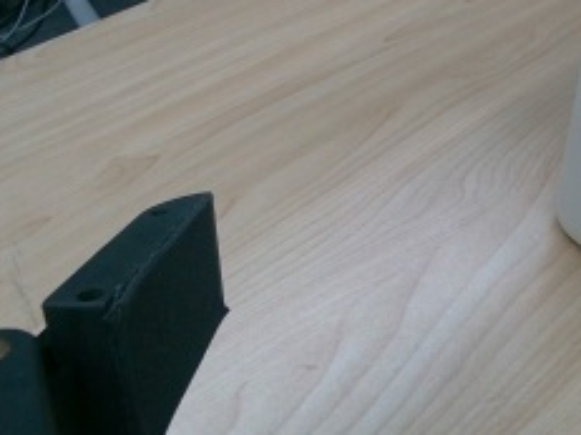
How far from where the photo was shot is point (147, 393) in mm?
80

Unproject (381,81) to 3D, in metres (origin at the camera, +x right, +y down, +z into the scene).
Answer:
(0.059, -0.087, 0.345)

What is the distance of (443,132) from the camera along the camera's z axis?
0.31 metres

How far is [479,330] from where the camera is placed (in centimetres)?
22.5

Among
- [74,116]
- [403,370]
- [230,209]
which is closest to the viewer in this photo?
[403,370]

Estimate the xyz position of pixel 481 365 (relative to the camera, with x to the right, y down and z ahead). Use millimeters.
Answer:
(79, 61, 215)

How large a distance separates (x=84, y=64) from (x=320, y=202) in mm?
228

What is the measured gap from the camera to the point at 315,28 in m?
0.40

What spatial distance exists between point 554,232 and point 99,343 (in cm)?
23.2

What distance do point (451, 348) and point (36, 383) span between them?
187 mm

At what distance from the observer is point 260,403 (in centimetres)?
22.4

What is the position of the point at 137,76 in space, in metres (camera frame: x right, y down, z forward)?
(-0.103, -0.096, 0.391)

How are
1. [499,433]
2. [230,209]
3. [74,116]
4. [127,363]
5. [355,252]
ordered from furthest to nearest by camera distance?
[74,116] → [230,209] → [355,252] → [499,433] → [127,363]

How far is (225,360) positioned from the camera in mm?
240

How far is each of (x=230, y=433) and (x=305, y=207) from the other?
11.8cm

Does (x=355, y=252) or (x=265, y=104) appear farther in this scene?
(x=265, y=104)

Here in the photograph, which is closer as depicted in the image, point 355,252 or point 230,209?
point 355,252

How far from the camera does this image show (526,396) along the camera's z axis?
203 millimetres

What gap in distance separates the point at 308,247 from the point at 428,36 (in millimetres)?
193

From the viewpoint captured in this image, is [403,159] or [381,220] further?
[403,159]

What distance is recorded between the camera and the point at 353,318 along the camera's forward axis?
241 millimetres

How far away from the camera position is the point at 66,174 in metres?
0.34

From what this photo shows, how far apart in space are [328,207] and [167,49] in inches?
7.93
